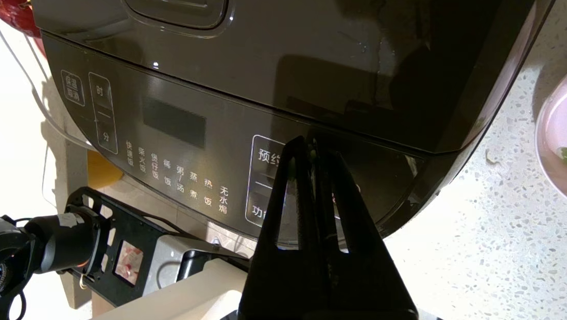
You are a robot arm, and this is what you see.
> From the camera's point of view, is the spot at x=373, y=279 or the spot at x=104, y=116 farther away?
A: the spot at x=373, y=279
B: the spot at x=104, y=116
B
> From the camera's point of view, is the spot at x=440, y=68 or the spot at x=397, y=207 farther away?
A: the spot at x=397, y=207
B: the spot at x=440, y=68
A
> From the camera's point of view, is the spot at x=195, y=56 or the spot at x=39, y=187 farther away?
A: the spot at x=195, y=56
B: the spot at x=39, y=187
B
> How far from the camera would you say the spot at x=222, y=68 is?
A: 13 centimeters
B: 8 centimeters
A
> Length of the straight line joining the spot at x=397, y=207 and the spot at x=104, y=116?
A: 60 centimeters
B: 31 centimeters
C: 16 centimeters
C
